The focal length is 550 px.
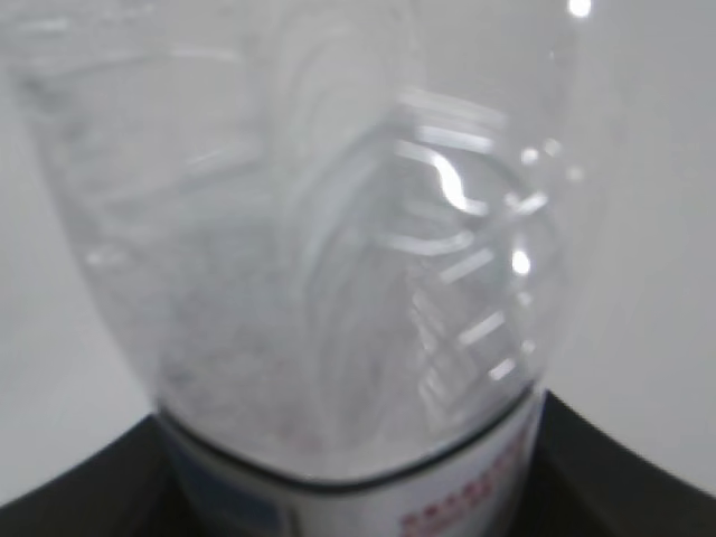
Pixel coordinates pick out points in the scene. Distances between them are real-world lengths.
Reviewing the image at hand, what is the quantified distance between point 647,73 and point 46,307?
0.389 metres

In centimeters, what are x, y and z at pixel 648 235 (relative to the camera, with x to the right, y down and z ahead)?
(16.8, -0.8, 32.2)

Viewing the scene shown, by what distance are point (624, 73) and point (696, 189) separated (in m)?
0.093

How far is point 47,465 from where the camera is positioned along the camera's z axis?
0.985 ft

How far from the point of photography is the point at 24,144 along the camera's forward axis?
0.284 metres

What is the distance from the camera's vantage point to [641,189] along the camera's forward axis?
1.092ft

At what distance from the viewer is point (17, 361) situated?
280mm

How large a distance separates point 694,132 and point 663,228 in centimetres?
6.8

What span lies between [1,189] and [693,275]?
0.367 metres

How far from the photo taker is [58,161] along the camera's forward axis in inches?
11.30

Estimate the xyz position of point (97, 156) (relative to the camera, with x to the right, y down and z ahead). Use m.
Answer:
(-0.140, -0.049, 0.294)

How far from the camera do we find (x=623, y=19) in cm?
37.7

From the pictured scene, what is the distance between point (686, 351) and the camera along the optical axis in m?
0.295

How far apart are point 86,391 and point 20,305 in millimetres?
75

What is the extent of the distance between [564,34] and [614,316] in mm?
198

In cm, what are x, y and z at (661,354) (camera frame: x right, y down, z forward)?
(16.2, 5.7, 29.8)

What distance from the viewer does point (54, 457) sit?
0.305 meters

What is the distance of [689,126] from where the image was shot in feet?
1.116
